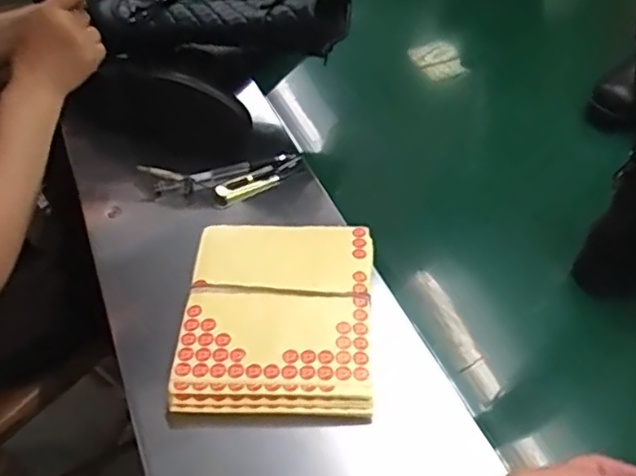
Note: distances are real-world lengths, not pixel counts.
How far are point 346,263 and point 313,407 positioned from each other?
145mm

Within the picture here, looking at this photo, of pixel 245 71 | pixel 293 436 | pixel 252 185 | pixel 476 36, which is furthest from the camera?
pixel 476 36

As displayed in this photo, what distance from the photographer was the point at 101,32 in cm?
68.6

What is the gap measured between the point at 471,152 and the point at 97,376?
3.862 feet

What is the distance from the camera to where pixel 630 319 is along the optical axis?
62.1cm

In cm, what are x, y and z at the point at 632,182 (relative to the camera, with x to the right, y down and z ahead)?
(26.5, -4.6, 53.5)

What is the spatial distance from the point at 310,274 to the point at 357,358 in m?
0.117

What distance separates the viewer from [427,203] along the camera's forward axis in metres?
1.910

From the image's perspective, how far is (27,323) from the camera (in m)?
0.690

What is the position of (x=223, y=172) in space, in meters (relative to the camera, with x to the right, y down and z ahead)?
(-0.103, -0.072, 0.694)

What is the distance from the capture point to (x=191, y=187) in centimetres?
67.3

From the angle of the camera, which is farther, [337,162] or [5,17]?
[337,162]

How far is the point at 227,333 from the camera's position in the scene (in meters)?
0.520

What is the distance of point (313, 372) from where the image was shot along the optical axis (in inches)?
19.51

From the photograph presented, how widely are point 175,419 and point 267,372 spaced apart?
0.079m

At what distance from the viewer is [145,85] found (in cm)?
67.6

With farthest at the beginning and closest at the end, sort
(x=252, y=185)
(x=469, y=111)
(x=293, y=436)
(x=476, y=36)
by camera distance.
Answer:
(x=469, y=111) > (x=476, y=36) > (x=252, y=185) > (x=293, y=436)

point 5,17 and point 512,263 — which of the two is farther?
point 512,263

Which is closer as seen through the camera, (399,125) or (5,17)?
(5,17)

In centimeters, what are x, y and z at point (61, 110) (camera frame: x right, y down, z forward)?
(-27.5, -13.7, 68.0)

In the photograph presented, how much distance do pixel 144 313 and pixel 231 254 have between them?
0.339 metres

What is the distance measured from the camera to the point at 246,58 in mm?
782

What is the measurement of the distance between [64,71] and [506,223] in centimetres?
86.8
